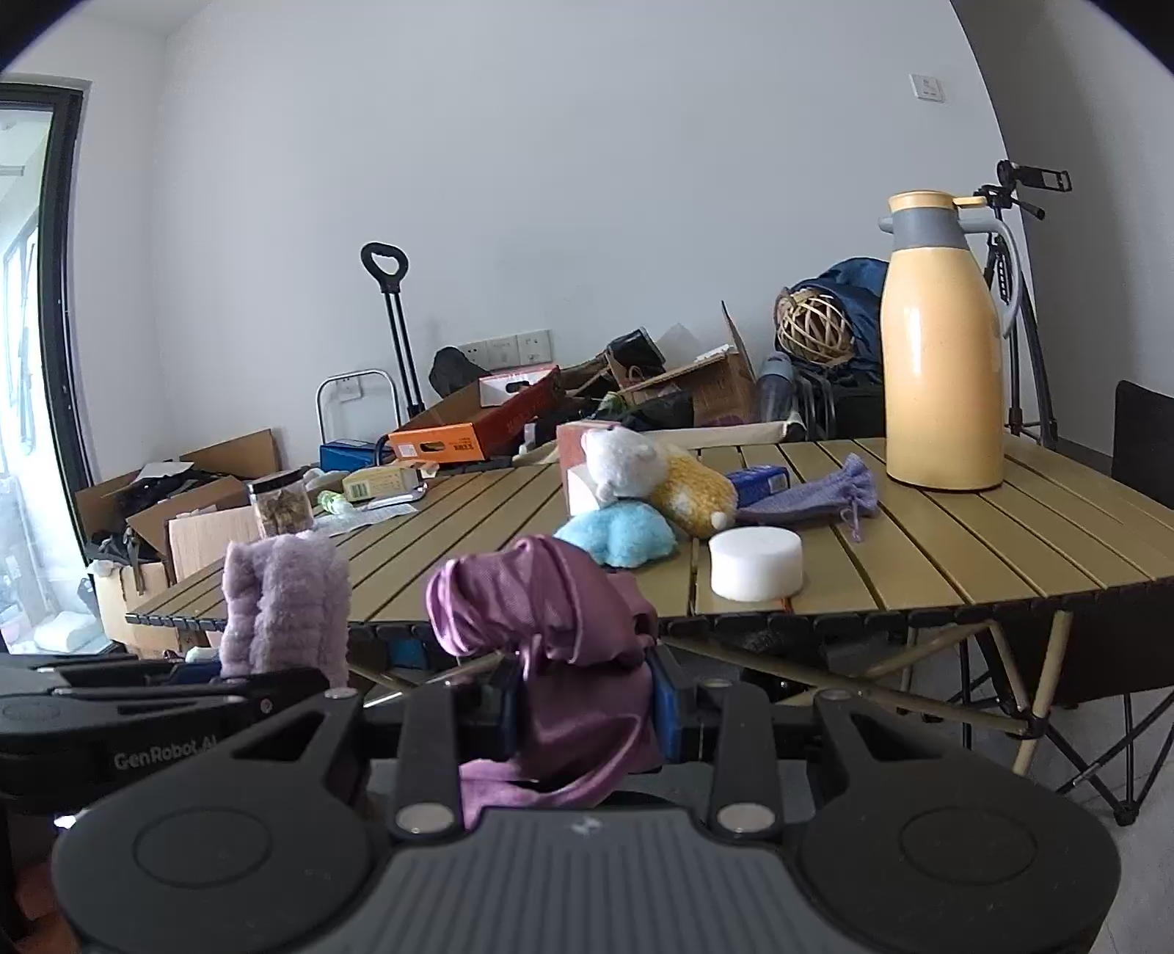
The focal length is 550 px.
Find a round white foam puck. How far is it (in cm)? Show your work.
Position in the image: (756, 564)
Edge pixels: (711, 566), (802, 561)
Apparent size = √((802 - 711)² + (566 - 561)²) = 91 px
Physical size ≈ 5.8 cm
Depth = focal length · physical size / apparent size = 550 · 5.8 / 91 = 35.1 cm
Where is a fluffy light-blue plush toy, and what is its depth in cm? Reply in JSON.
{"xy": [625, 534], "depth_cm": 39.7}
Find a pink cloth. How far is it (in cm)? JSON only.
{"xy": [287, 588], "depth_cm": 17.7}
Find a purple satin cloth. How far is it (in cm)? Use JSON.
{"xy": [580, 624], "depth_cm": 10.7}
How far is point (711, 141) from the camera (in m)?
1.120
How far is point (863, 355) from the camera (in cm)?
105.2
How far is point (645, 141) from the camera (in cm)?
114.9
